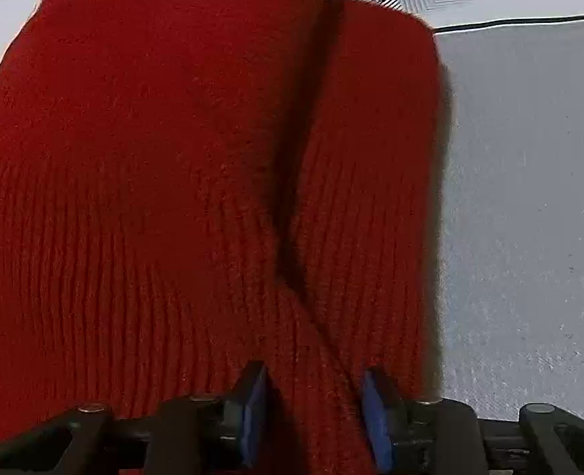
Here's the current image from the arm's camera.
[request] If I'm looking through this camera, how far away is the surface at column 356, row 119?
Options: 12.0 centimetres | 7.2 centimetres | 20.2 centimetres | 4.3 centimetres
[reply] 20.2 centimetres
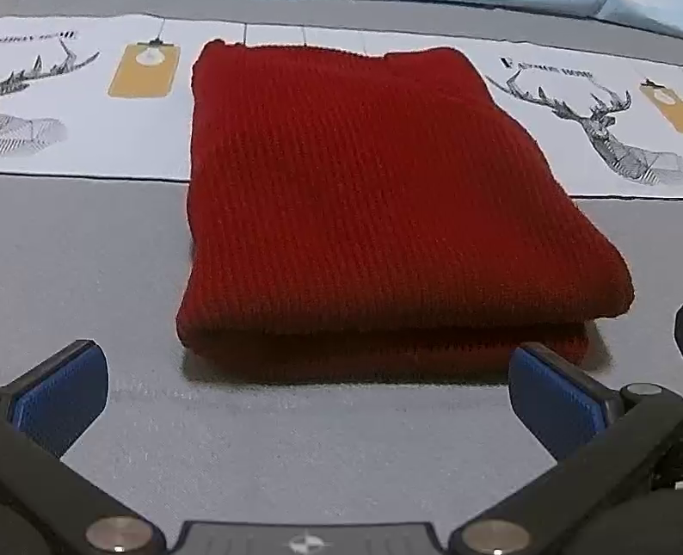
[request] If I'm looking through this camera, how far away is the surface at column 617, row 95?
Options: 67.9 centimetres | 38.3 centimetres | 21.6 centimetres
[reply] 67.9 centimetres
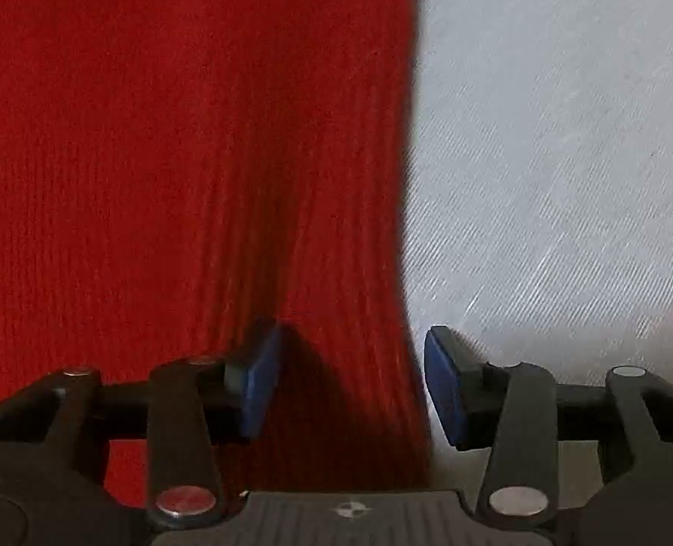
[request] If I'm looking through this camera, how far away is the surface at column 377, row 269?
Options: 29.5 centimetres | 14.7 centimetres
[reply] 14.7 centimetres
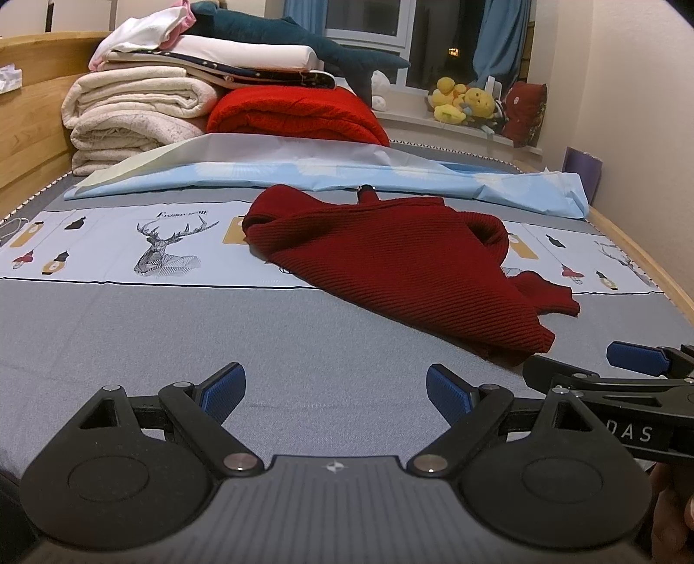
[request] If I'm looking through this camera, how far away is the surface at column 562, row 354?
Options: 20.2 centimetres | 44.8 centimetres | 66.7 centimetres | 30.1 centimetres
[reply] 44.8 centimetres
